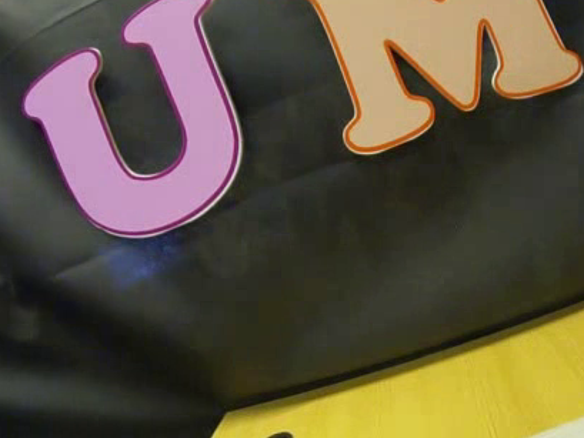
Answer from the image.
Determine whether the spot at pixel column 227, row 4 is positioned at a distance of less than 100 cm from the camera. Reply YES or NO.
YES
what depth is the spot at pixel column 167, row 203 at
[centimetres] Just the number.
55.8
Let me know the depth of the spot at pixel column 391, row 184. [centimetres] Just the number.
53.3
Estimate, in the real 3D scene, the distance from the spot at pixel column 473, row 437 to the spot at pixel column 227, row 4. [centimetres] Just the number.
62.5
